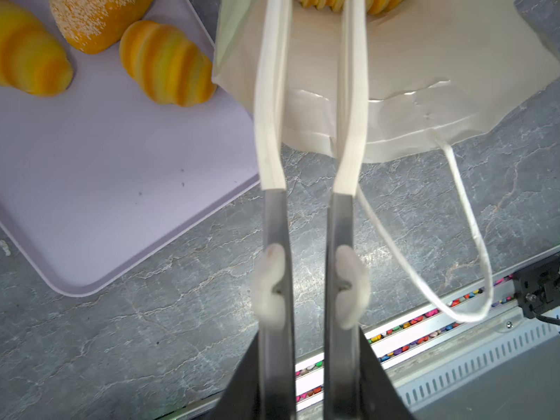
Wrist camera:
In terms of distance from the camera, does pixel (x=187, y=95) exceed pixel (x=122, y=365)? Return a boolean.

False

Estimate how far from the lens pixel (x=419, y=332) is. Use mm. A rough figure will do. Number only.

318

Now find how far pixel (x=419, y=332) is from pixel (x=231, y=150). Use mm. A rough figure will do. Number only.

342

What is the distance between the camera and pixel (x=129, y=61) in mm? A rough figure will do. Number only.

236

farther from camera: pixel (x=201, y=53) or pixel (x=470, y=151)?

pixel (x=470, y=151)

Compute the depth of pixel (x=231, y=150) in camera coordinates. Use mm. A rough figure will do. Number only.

280

